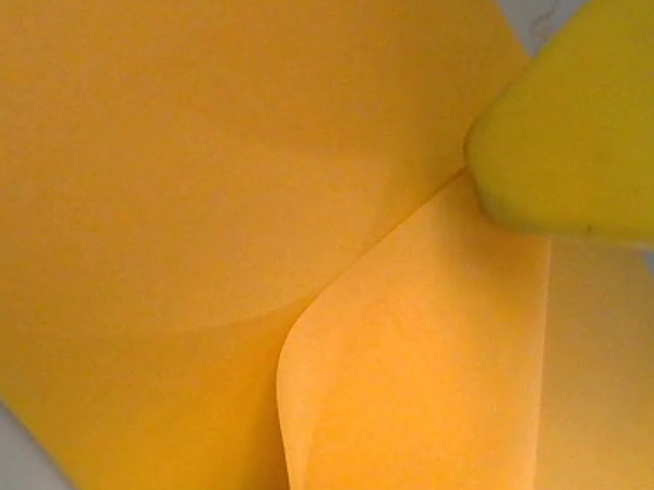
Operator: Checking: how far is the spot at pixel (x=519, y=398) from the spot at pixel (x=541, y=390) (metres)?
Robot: 0.005 m
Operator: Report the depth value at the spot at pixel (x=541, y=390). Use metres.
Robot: 0.112 m
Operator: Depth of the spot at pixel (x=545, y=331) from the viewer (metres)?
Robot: 0.114 m
